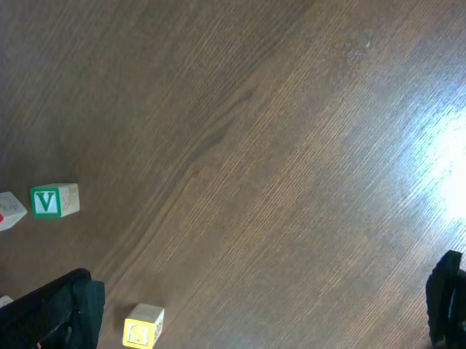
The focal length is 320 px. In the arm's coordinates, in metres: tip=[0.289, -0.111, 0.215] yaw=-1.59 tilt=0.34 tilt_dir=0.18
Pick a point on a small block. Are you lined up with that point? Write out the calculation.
Small block: at (145, 320)
Going straight down, the gripper lands at: (265, 187)
Gap right in the picture ≈ -0.117 m
Gap up in the picture ≈ -0.134 m
Picture right, in the arm's axes = (cos(yaw), sin(yaw)) = (cos(-1.59), sin(-1.59)) = (-0.019, -1.000)
Picture up, in the arm's axes = (-sin(yaw), cos(yaw)) = (1.000, -0.019)
Move = gap right * picture right + gap up * picture up = -0.117 * (-0.019, -1.000) + (-0.134) * (1.000, -0.019) = (-0.132, 0.120) m
New position = tip + move = (0.289, -0.111) + (-0.132, 0.120) = (0.157, 0.009) m
Distance to move = sqrt((-0.132)^2 + 0.120^2) = 0.178 m
Lined up (within 0.02 m)? 0.178 >= 0.02, so no
